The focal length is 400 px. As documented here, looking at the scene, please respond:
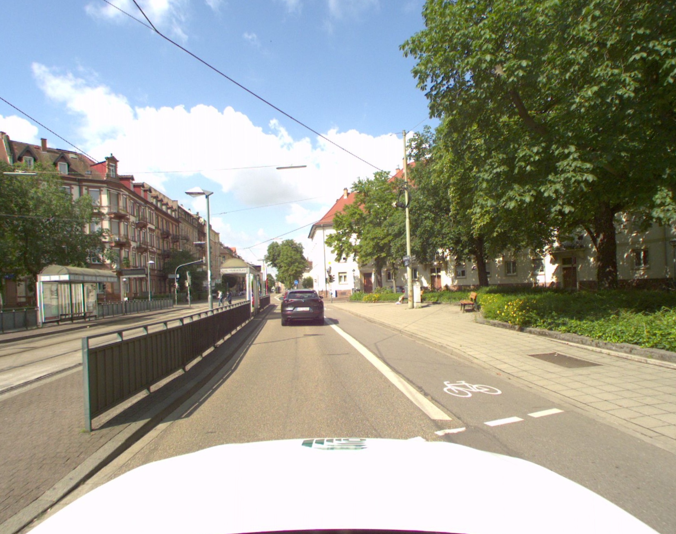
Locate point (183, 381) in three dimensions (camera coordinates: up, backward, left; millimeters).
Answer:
(-1783, -6067, 2439)

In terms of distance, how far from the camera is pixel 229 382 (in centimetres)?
645

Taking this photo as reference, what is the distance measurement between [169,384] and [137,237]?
59.4 metres

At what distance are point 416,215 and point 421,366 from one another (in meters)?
21.8

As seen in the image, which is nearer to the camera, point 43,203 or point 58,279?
point 58,279

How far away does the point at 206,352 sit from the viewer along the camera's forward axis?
29.0 ft

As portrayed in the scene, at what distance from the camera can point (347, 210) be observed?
46052mm

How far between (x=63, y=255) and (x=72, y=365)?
102 feet

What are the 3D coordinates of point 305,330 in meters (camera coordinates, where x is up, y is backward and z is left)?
(-2.29, -14.11, 1.19)

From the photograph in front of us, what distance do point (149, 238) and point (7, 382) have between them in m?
61.1

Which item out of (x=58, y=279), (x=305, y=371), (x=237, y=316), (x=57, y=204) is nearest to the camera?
(x=305, y=371)

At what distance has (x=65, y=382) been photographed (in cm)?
578

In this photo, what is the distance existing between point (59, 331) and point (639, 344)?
19.5 meters

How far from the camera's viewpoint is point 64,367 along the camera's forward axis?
26.4 ft

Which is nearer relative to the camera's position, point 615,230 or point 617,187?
point 617,187

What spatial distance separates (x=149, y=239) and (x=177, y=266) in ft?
19.2

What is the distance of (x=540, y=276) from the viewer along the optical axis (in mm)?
40860

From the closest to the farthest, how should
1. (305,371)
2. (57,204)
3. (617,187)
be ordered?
1. (305,371)
2. (617,187)
3. (57,204)

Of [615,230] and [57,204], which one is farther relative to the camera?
[57,204]

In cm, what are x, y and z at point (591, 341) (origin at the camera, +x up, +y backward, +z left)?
(-154, -829, -525)

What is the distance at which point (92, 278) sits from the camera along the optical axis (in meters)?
20.5

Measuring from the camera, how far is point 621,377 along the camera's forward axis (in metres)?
6.09

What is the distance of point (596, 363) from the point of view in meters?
7.13
